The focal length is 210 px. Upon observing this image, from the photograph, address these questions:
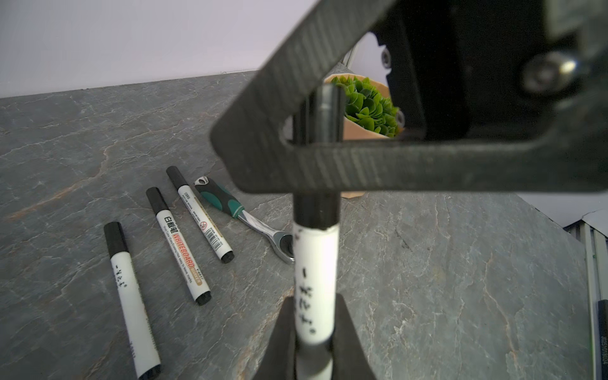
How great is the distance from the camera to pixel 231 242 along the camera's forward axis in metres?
0.24

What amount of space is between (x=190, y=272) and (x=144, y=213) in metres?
0.09

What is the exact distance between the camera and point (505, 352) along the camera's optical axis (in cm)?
24.6

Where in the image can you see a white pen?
[315,260]

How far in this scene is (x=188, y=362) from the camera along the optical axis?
0.571ft

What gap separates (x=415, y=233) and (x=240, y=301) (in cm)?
25.9

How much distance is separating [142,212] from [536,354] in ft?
1.59

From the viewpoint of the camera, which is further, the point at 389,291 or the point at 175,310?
the point at 389,291

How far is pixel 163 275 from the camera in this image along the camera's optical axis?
8.12 inches

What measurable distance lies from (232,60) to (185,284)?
17.30 inches

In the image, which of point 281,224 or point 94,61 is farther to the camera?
point 94,61

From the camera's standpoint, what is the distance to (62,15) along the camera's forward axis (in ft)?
0.94

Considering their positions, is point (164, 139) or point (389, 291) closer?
point (389, 291)

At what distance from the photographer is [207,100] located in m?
0.39

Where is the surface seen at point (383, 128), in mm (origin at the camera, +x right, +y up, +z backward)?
(92, 66, -257)

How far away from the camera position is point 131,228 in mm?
224

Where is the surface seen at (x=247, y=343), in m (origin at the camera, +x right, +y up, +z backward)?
(-0.053, -0.131, -0.191)

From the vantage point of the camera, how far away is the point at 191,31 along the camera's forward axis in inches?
15.37
